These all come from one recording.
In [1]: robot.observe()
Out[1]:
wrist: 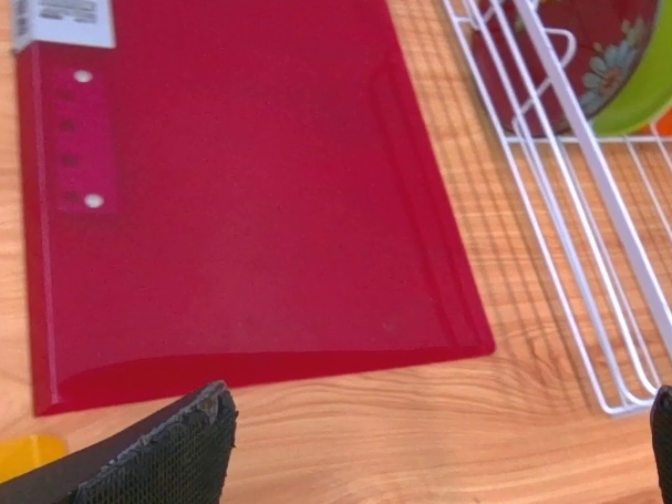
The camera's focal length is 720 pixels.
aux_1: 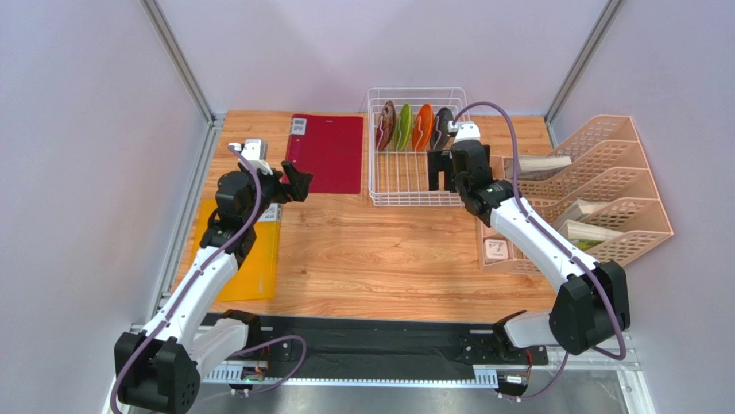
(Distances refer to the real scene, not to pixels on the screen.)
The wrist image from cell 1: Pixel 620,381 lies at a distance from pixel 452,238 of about 14 cm.
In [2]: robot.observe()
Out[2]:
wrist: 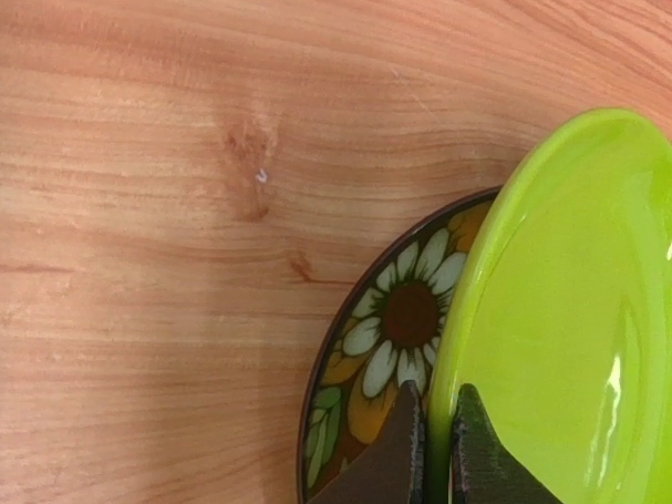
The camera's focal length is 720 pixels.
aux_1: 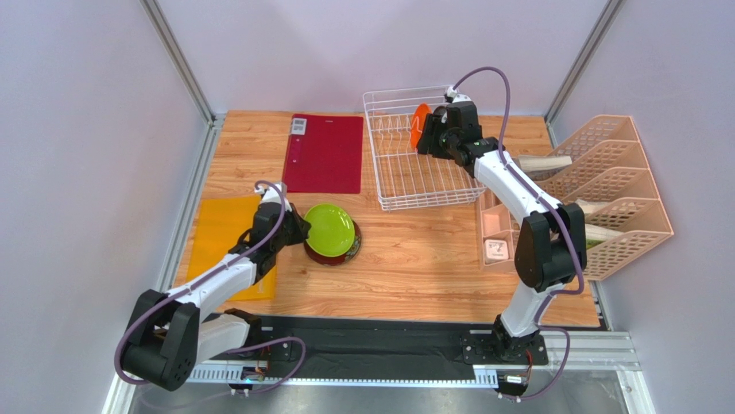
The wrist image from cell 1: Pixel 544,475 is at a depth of 38 cm.
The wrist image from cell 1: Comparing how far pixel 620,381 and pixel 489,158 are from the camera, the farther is pixel 489,158.
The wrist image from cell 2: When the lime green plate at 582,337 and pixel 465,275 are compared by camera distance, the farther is the lime green plate at 582,337.
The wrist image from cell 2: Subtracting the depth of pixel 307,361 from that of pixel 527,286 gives -3 cm.
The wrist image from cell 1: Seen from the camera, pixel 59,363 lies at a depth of 36 cm.
